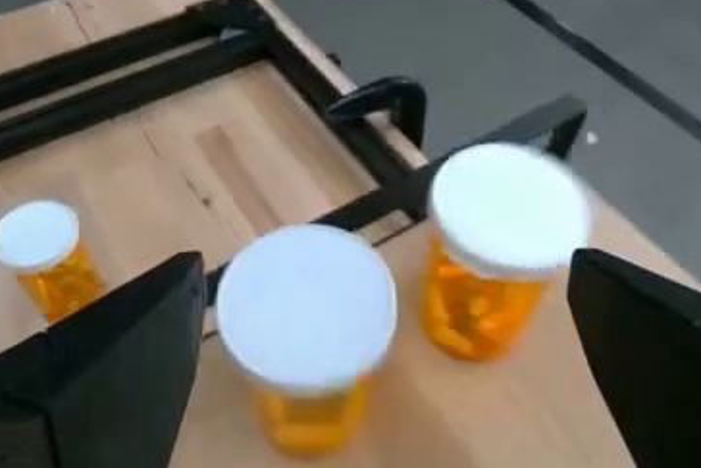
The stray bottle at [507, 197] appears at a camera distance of 17.6 cm.
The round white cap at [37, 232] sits 29.2 cm from the gripper's fingertips.
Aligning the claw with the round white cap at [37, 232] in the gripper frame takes 17.7 cm left and 9.7 cm down.
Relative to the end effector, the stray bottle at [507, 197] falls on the right.
